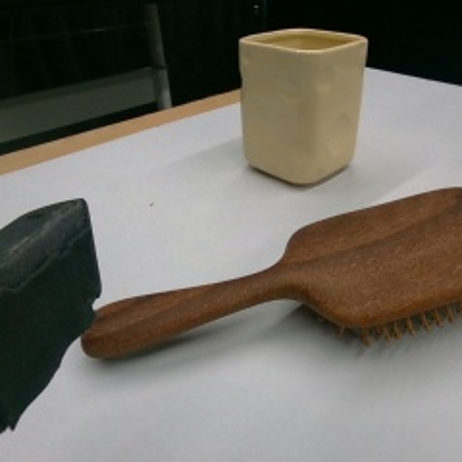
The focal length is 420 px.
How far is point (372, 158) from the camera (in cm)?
40.7
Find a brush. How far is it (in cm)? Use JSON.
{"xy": [391, 266], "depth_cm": 20.4}
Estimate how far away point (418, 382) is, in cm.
19.8
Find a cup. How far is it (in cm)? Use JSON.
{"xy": [301, 62], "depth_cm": 29.4}
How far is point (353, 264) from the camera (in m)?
0.207
